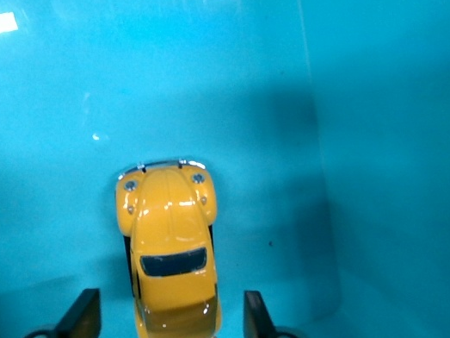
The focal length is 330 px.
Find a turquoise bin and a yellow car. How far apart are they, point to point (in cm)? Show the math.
Turquoise bin: at (317, 90), depth ~ 17.3 cm
Yellow car: at (165, 199), depth ~ 15.1 cm
Offset in the image plane ~ 9.5 cm
Depth offset = 17.3 - 15.1 = 2.2 cm
Total distance = sqrt(offset in the image plane**2 + depth offset**2) = sqrt(9.5**2 + 2.2**2) = 9.8 cm
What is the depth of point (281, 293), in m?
0.21
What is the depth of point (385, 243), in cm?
15.5
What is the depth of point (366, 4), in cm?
12.7
